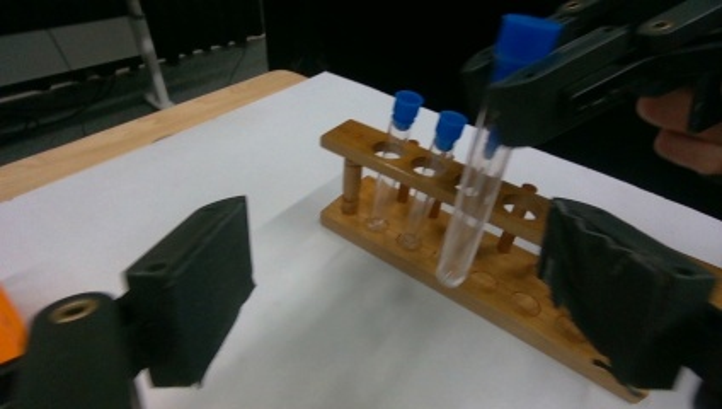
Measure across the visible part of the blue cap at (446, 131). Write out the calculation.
True size ≈ 2.2 cm
Edge pixels: (438, 148), (455, 113)
Size in the image = √((455 - 438)² + (148 - 113)²) = 39 px
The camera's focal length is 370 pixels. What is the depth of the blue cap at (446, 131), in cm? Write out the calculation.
Depth = focal length × true size / size in the image = 370 × 2.2 / 39 = 20.9 cm
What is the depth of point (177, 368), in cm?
6.6
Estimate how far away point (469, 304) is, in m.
0.25
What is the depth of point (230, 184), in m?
0.34
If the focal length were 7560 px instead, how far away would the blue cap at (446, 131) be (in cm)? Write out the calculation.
Depth = focal length × true size / size in the image = 7560 × 2.2 / 39 = 426.5 cm
